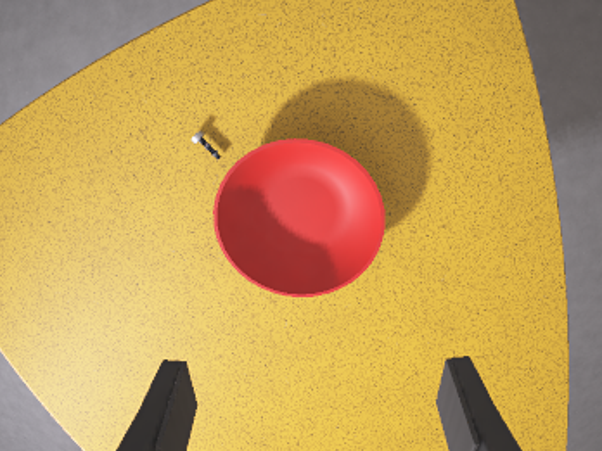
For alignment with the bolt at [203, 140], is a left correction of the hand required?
yes
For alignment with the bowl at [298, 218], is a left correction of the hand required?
yes
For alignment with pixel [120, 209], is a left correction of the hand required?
yes
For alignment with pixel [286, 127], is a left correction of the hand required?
yes
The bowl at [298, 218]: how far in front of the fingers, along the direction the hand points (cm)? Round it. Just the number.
22
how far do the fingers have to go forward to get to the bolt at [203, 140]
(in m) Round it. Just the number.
0.23
